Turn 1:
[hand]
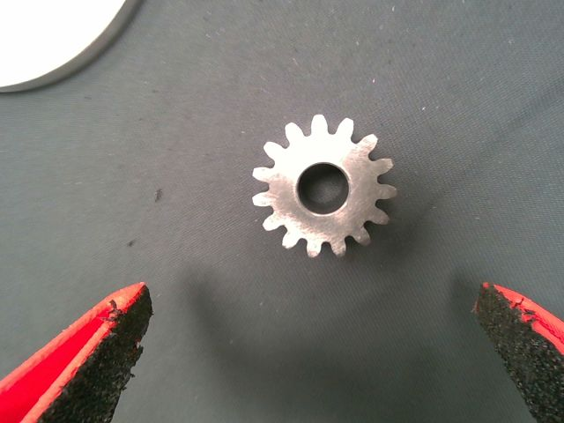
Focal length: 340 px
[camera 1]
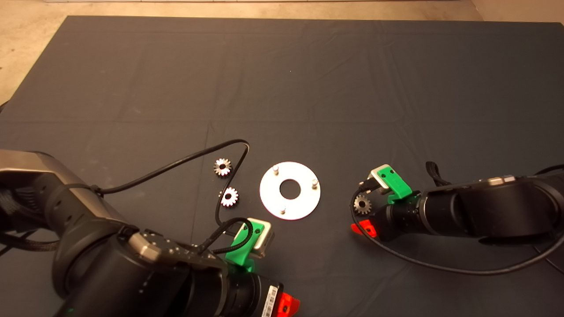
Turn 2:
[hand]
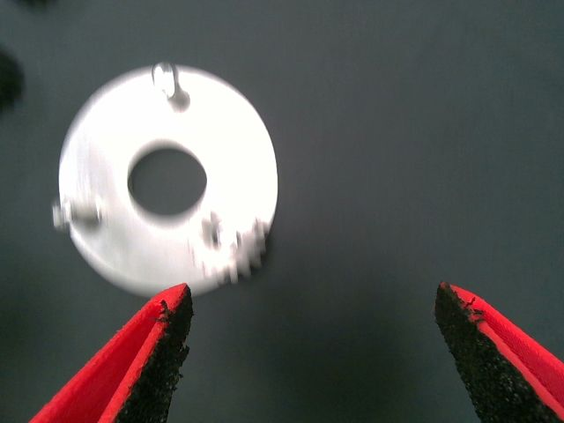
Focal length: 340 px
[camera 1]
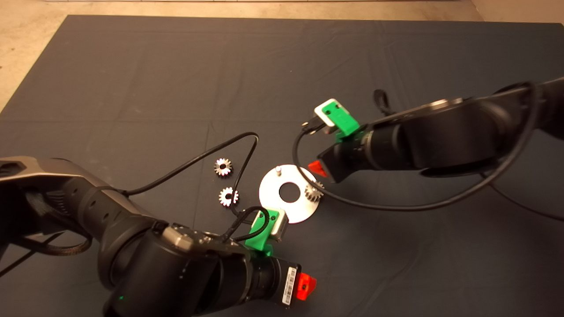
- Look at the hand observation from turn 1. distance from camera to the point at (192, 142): 0.122 m
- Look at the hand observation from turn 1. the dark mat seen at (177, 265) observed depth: 0.132 m
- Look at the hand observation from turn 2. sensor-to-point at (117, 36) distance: 0.218 m
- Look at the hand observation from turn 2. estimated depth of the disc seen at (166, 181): 0.215 m
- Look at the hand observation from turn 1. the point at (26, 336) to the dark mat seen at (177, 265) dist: 0.077 m
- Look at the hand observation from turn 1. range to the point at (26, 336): 0.144 m
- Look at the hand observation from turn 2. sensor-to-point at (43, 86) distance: 0.219 m
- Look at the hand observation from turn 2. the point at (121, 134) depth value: 0.210 m
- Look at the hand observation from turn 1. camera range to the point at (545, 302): 0.120 m
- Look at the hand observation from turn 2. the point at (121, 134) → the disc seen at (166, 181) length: 0.040 m
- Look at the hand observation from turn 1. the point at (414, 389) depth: 0.130 m
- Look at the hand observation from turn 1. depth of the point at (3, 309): 0.143 m
